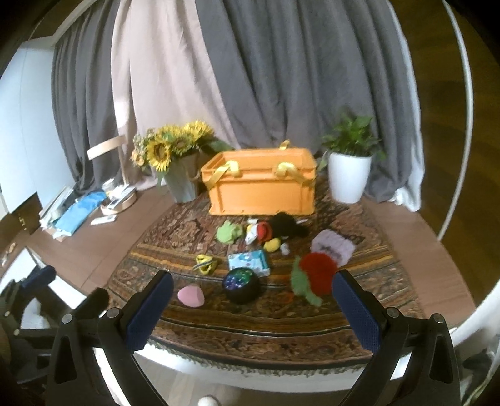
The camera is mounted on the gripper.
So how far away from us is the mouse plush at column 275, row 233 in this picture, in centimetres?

40.6 cm.

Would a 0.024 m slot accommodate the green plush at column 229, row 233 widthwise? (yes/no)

No.

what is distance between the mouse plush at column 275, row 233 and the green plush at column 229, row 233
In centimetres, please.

10.5 cm.

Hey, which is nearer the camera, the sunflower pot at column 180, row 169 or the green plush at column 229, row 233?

The green plush.

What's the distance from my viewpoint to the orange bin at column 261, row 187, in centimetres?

48.8 cm.

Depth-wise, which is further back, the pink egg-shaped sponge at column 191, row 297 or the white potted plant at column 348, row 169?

The white potted plant.

